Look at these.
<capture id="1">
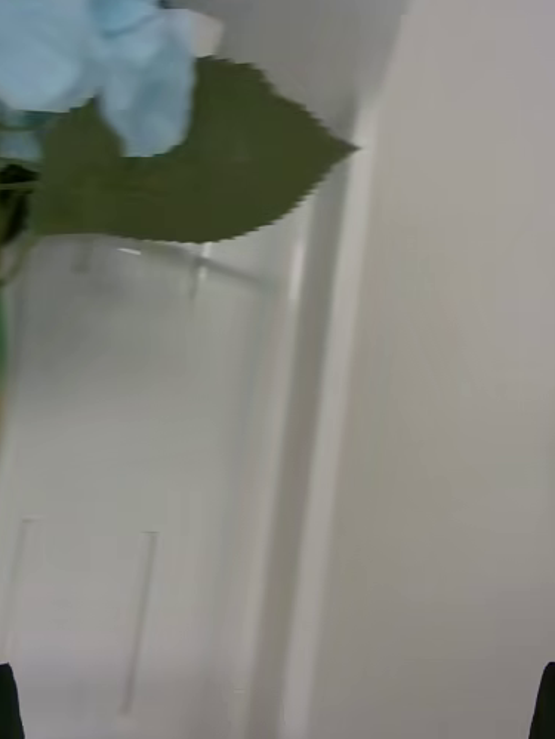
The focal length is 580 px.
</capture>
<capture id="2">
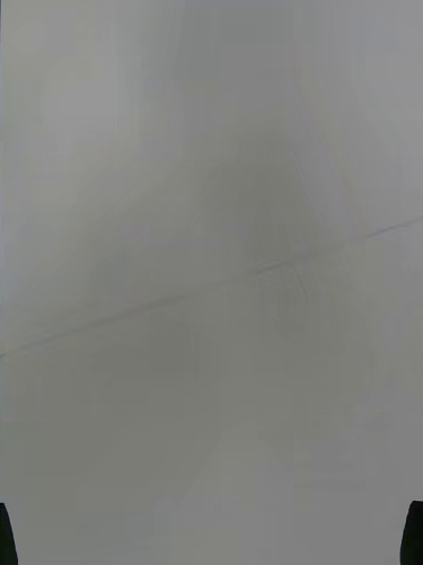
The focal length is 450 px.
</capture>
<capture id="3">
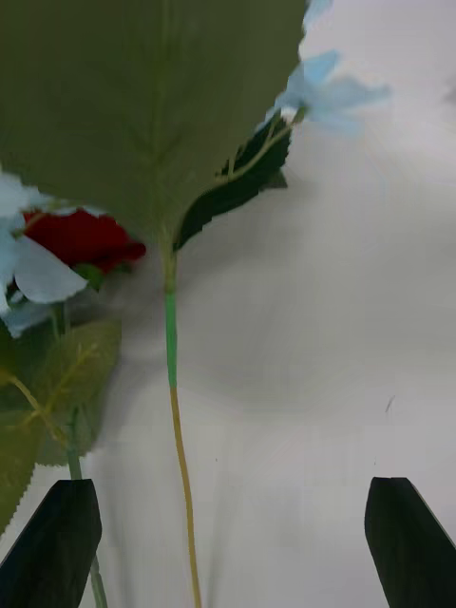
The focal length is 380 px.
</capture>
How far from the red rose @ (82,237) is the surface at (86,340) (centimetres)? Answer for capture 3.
5.4
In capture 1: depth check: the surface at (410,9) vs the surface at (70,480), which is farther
surface at (410,9)
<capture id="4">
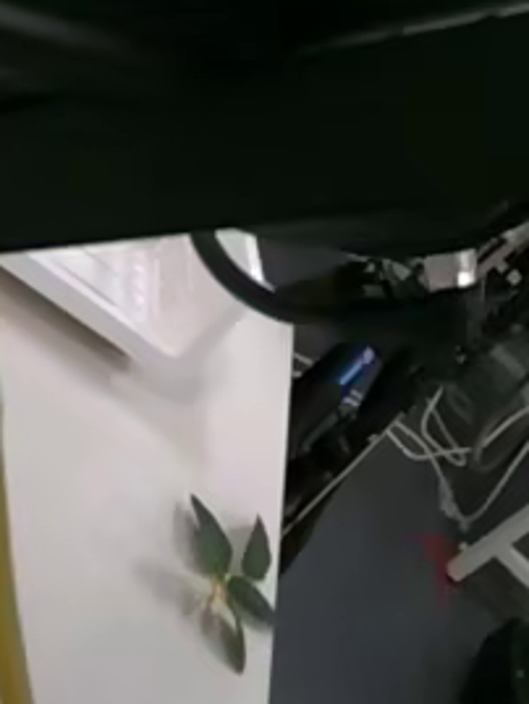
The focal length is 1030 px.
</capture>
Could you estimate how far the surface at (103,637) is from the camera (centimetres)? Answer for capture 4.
59.6
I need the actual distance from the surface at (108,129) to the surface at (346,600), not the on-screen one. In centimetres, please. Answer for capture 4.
242.2
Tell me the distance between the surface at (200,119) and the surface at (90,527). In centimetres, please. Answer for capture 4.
55.5
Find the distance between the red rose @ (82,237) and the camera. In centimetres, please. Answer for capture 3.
19.6
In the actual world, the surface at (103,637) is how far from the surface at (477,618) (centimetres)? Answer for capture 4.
247.9
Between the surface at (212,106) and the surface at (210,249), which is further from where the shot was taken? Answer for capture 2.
surface at (212,106)
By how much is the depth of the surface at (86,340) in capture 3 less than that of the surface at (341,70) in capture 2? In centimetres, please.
18.5
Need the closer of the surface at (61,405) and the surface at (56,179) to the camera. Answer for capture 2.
surface at (61,405)
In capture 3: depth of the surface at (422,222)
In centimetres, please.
17.1
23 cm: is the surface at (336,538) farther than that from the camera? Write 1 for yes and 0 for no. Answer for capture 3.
0
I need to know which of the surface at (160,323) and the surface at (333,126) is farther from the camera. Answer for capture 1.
surface at (333,126)
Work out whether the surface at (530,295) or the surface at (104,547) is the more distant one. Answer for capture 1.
surface at (530,295)
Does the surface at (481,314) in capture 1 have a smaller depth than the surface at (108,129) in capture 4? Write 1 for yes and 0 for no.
0
